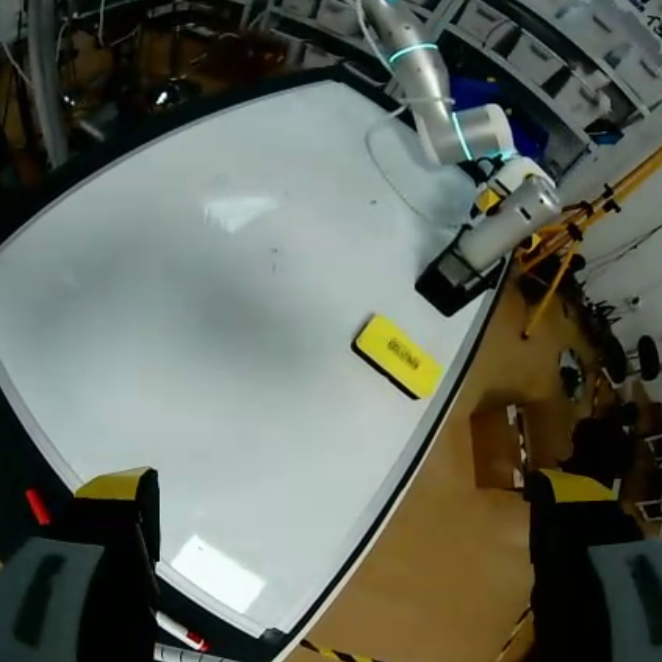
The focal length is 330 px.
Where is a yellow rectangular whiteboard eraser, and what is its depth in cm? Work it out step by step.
Pixel: (379, 345)
Opposite edges: (363, 328), (436, 389)
Span in pixels = √((436 - 363)² + (389 - 328)²) = 95 px
Actual span ≈ 11.6 cm
Distance from the camera = focal length × actual span / span in pixels = 330 × 11.6 / 95 = 40.3 cm
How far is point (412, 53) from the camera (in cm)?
39.0
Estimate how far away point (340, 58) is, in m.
1.616
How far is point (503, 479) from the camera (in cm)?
112.5
